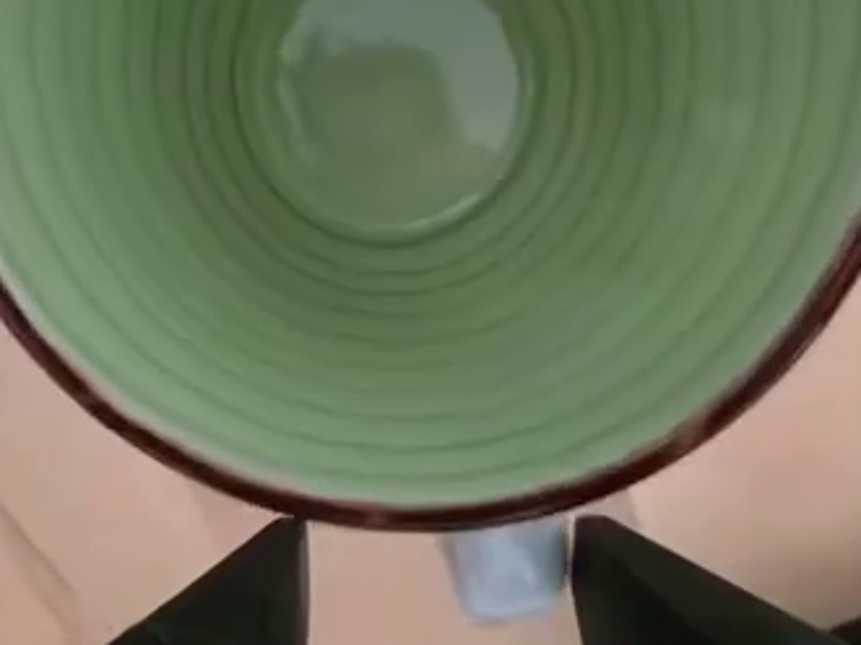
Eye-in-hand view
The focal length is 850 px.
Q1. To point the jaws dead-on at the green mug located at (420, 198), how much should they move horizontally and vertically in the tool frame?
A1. left 0.002m and up 0.036m

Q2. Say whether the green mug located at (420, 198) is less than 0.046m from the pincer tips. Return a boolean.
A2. false

